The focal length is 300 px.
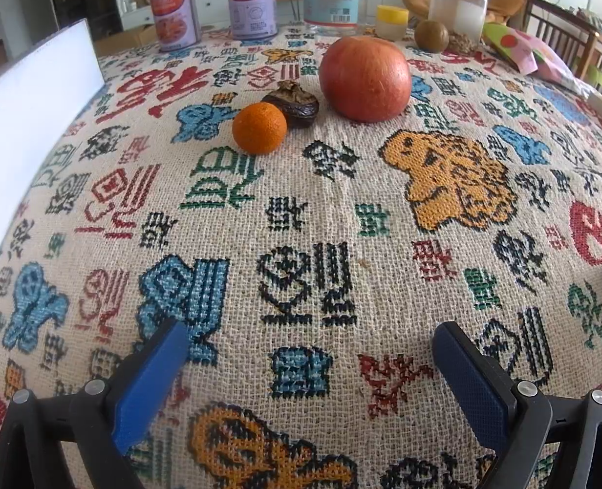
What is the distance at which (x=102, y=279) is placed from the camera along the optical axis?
0.426 ft

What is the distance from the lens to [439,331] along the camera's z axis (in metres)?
0.102

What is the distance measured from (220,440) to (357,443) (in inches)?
1.94

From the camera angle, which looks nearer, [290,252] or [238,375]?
[238,375]

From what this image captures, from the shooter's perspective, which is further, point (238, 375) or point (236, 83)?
point (236, 83)

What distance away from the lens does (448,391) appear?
9.7cm

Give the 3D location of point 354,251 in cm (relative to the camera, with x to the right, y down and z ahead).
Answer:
(2.4, 0.3, 13.5)

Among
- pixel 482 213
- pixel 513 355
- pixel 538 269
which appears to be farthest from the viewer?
pixel 482 213

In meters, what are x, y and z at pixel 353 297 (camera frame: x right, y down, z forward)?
(0.021, 0.022, 0.122)

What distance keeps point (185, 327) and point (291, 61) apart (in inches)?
11.10

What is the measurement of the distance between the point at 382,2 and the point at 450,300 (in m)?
2.839

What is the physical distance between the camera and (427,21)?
0.954 ft

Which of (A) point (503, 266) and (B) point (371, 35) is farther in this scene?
(B) point (371, 35)

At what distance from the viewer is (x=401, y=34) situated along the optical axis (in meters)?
0.330

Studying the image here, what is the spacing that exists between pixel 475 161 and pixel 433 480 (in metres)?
0.188

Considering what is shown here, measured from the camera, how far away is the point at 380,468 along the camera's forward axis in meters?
0.082

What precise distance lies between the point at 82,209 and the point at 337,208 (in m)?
0.162

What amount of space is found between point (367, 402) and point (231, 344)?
0.185 feet

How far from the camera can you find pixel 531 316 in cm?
11.0

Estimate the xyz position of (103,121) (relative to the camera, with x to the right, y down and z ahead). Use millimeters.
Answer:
(-189, -116, 226)

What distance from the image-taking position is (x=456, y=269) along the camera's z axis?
0.128 m

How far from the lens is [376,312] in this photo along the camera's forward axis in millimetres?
118

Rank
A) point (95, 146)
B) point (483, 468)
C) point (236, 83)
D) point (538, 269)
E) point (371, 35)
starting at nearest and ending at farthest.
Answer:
point (483, 468)
point (538, 269)
point (95, 146)
point (236, 83)
point (371, 35)
